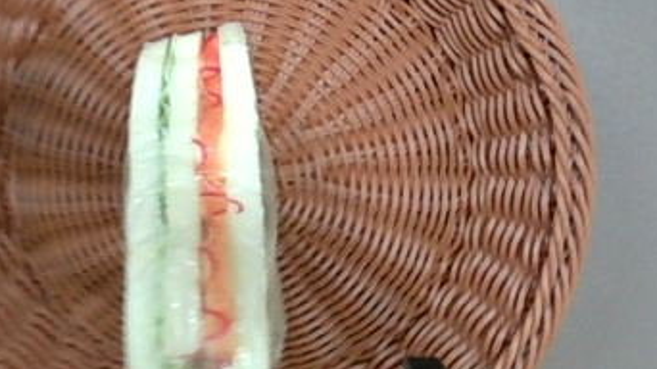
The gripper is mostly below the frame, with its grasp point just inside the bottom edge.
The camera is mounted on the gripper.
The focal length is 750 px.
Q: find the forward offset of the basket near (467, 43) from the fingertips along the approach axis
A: 16.6cm.
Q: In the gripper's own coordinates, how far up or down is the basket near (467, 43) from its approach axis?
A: 6.2cm up.
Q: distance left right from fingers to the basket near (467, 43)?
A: 10.9cm to the right.
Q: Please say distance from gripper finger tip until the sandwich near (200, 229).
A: 9.5cm.
